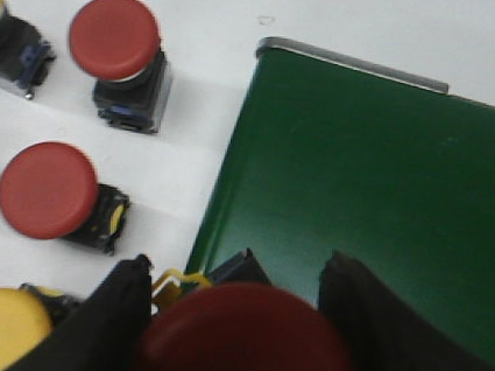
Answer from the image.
If the image were rotated by four quarter turns, would the red button @ (49, 189) sit on the right or left? Answer in JSON.
=> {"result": "left"}
If someone blew on the red button @ (49, 189) from the side facing the middle of the photo, which way would it drift in the image, left or right? Answer in JSON.
=> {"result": "left"}
